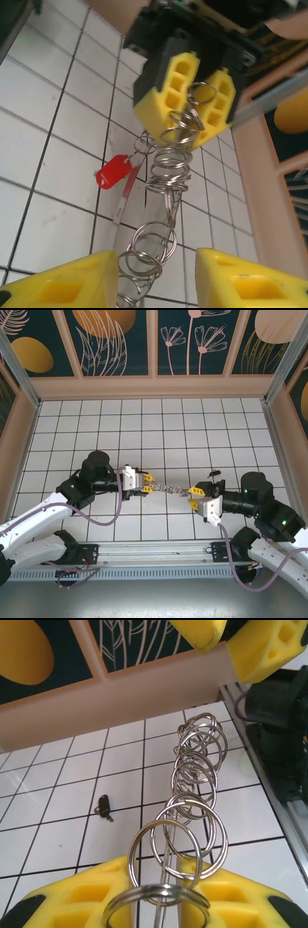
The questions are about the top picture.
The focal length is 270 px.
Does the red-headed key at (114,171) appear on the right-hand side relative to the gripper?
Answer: no
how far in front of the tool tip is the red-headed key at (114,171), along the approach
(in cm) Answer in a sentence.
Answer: In the gripper's forward direction, the gap from the tips to the red-headed key at (114,171) measures 34 cm.
